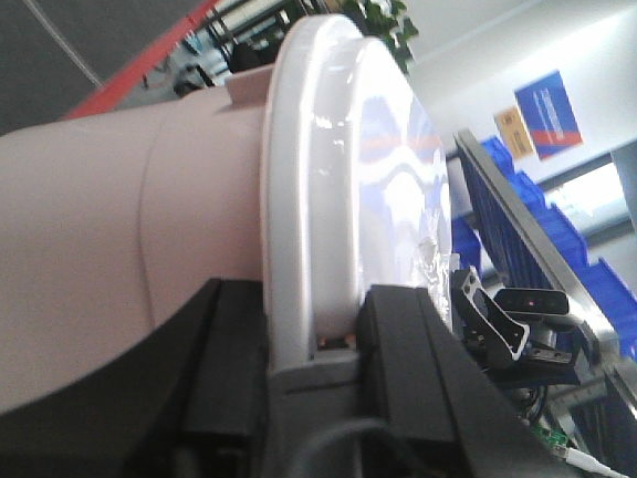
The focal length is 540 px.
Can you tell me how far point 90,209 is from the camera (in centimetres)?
14.6

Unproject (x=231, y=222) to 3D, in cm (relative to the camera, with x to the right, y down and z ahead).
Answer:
(-1.9, -0.4, 11.9)

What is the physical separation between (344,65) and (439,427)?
0.252 ft

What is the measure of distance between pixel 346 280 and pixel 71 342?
0.09 metres

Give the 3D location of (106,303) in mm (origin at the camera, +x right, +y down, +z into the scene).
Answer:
(-56, 17, 145)

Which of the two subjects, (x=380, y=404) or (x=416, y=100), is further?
(x=416, y=100)

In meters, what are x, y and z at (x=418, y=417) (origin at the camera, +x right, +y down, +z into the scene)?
(0.014, 0.025, 0.078)

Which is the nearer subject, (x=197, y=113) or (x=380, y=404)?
(x=380, y=404)

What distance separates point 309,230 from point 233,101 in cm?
6.1

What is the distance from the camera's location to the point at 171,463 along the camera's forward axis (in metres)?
0.07

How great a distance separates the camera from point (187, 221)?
5.37 inches

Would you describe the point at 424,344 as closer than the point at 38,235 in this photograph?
Yes

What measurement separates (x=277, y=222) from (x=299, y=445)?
0.126ft

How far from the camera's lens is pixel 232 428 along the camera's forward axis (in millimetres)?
76

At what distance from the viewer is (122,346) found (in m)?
0.14

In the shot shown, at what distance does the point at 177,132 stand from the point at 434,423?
10.4 cm

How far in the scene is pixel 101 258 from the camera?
0.14 metres

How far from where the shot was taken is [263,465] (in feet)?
0.29

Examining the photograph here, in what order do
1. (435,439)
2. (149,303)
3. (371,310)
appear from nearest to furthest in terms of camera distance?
(435,439), (371,310), (149,303)

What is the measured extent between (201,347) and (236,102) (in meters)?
0.08

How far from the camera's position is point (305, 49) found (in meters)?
0.12

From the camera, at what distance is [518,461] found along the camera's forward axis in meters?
0.07

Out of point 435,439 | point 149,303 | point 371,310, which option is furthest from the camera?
point 149,303
